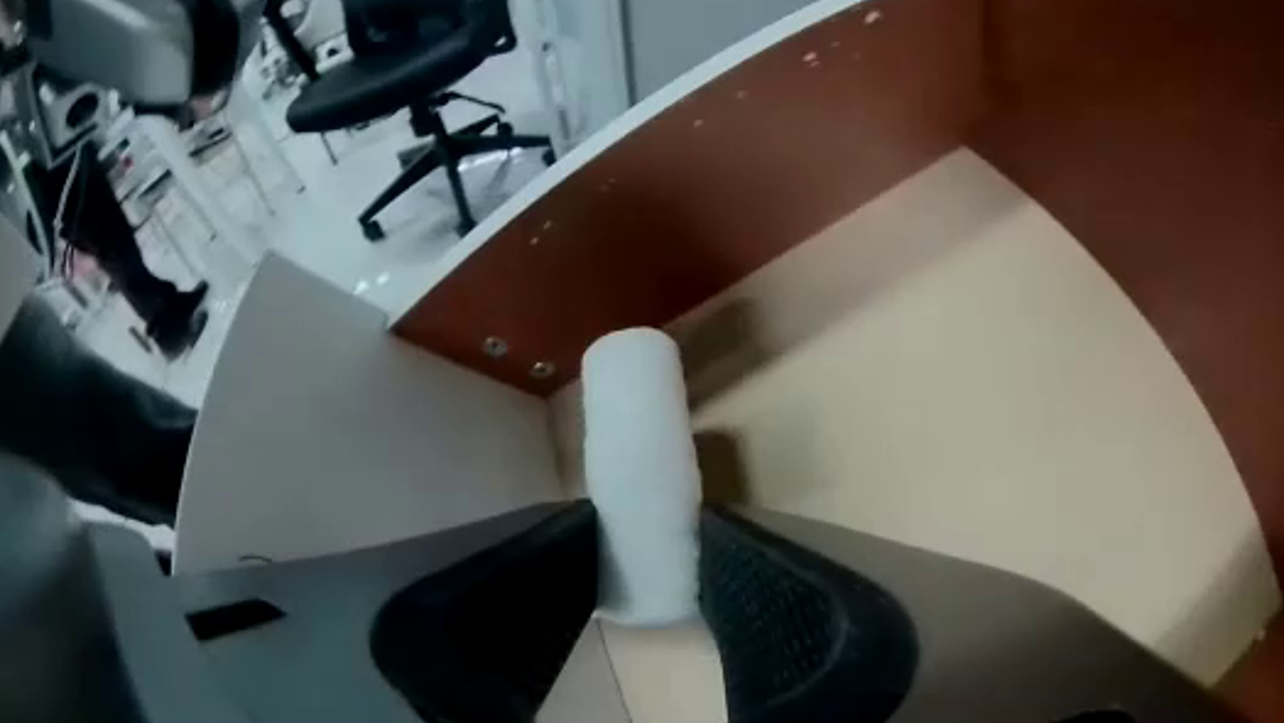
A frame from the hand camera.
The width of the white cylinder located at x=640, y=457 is 3.3cm.
